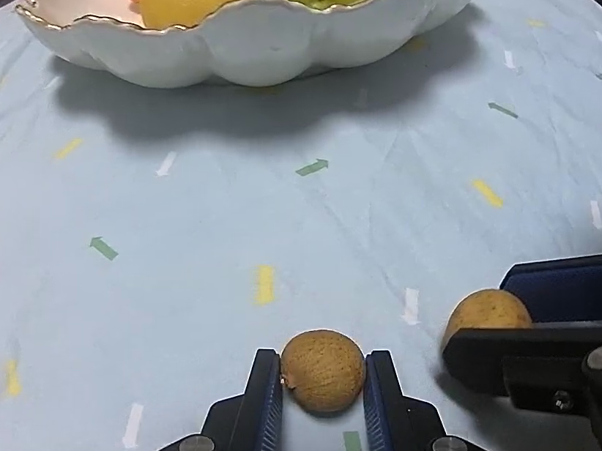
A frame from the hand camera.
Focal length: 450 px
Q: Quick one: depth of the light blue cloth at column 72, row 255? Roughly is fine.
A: 154mm
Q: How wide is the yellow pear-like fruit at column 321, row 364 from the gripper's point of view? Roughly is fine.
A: 22mm
